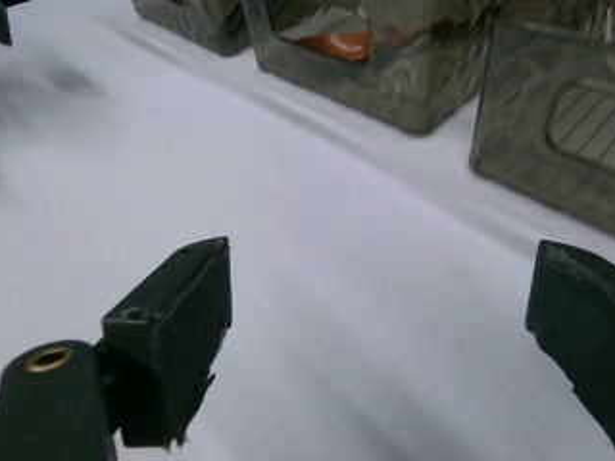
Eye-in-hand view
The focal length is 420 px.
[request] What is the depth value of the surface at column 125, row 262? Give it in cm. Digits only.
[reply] 20.2
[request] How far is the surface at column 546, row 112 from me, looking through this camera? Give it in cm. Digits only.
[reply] 15.6
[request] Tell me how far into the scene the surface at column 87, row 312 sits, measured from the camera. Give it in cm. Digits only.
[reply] 18.5
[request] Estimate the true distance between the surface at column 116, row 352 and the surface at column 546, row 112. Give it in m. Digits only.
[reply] 0.166
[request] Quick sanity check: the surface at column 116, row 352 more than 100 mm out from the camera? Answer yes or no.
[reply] no
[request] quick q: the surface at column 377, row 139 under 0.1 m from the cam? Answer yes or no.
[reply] no
